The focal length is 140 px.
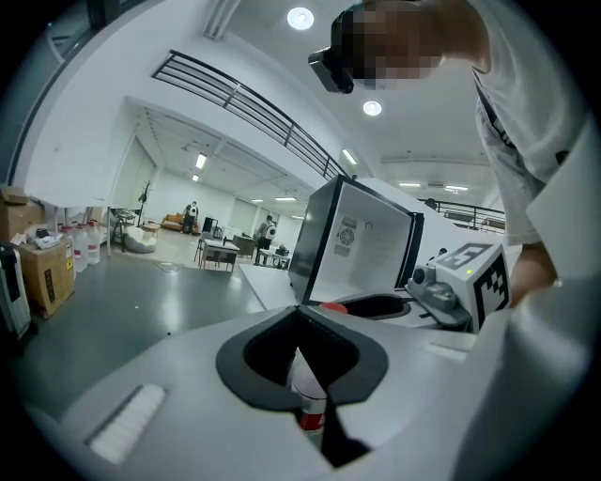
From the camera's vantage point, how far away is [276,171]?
11.789ft

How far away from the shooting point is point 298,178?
3.276 meters

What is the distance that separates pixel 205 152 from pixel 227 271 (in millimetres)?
3075

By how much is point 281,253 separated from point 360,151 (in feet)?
17.562

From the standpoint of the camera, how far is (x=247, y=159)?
3.184 meters

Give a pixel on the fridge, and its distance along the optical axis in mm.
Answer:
(362,239), 708 mm

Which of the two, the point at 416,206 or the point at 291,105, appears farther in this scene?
the point at 416,206

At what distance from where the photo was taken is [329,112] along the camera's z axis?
3.544 m

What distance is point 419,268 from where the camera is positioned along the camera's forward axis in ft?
0.430

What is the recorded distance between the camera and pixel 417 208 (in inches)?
127.05

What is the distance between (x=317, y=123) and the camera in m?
3.616

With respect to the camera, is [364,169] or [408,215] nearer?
[408,215]

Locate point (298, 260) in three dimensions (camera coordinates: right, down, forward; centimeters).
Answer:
(0.9, 11.5, 63.0)

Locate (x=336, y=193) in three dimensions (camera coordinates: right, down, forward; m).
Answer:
(0.134, -0.137, 0.446)

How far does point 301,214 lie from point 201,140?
5.577 metres

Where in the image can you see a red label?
[311,421]

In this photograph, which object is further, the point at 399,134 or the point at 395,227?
the point at 399,134

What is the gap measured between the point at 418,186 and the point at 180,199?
39.837 ft

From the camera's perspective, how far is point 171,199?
16.434 feet
